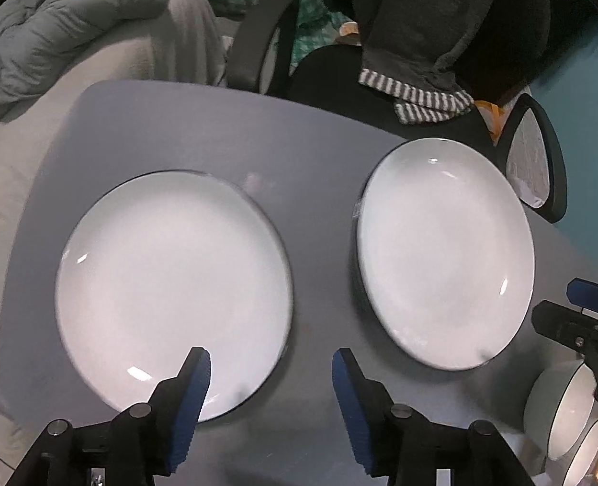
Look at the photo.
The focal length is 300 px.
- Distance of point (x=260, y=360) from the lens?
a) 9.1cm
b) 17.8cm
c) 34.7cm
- b) 17.8cm
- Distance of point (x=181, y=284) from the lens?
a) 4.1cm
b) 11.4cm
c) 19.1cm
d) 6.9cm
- c) 19.1cm
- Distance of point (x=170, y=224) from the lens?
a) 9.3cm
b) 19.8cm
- b) 19.8cm
